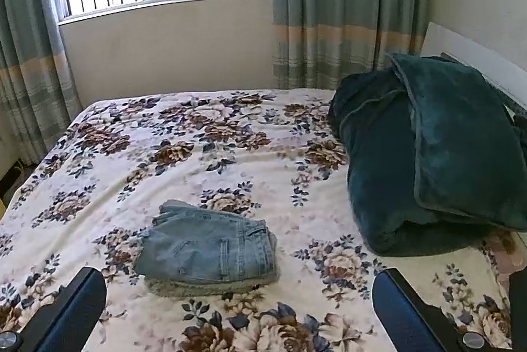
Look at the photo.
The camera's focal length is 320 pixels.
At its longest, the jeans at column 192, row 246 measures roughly 11.7 inches.
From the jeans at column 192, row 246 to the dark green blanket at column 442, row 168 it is 24.4 inches.
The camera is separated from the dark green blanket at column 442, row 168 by 25.4 inches.
